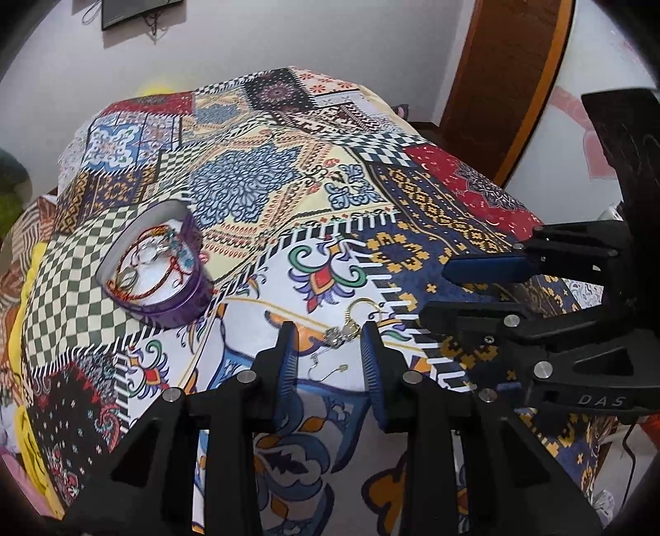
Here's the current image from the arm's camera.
Looking through the camera, the spot at pixel (511, 233) is about twenty centimetres away.
The estimated distance from the spot at pixel (511, 233) to the spot at pixel (317, 353) is twenty-one centimetres.
By my estimate, the spot at pixel (327, 96) is fifty-two centimetres from the camera.
The camera is separated from the spot at pixel (317, 353) by twelve centimetres.
Comparing the spot at pixel (174, 106) with the spot at pixel (220, 151), the nearer to the camera is the spot at pixel (220, 151).
The depth of the spot at pixel (163, 160) is thirty-four centimetres.
